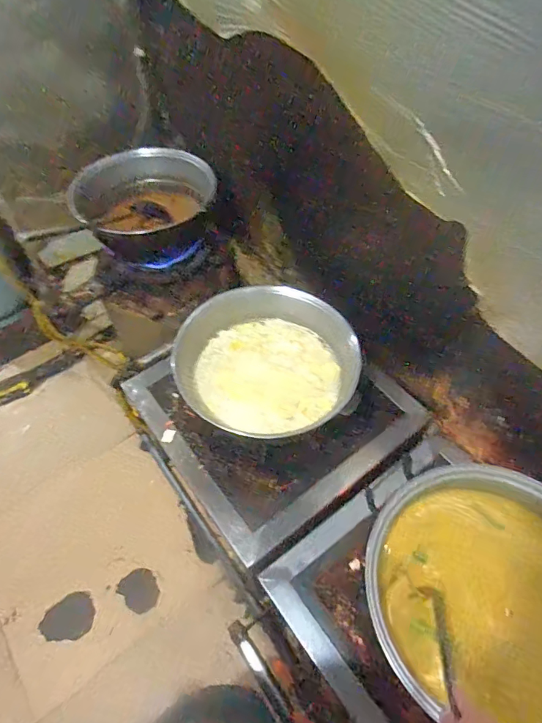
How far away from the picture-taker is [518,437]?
3.590 ft

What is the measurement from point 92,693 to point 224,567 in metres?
0.49

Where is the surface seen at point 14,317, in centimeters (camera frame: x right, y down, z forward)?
(-107.1, -18.6, 189.8)

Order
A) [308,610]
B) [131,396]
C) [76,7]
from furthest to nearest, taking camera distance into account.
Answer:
[76,7] > [131,396] > [308,610]

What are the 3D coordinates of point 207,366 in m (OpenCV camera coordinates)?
(-0.163, 0.012, 1.155)

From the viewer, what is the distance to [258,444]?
3.598ft

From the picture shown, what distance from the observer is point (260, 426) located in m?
1.10

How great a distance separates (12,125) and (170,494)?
1.37m

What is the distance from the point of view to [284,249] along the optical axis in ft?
5.08

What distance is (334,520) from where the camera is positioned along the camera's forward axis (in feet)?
3.60

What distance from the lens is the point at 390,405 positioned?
1.19 metres

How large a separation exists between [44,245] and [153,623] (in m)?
1.39

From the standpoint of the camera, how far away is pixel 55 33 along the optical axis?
1.44 m

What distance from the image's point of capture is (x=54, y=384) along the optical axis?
6.412 feet

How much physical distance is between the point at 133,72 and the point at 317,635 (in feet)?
5.87

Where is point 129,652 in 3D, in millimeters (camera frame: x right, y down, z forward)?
(-422, 871, 1358)

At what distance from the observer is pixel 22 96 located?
1.51 m

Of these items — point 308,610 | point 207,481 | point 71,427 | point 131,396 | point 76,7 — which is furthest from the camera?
point 71,427

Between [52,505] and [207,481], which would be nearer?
[207,481]

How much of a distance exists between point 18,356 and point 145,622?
3.933ft

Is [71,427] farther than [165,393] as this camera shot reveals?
Yes

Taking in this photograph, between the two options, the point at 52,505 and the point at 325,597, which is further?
the point at 52,505

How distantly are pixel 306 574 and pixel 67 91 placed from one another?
67.04 inches
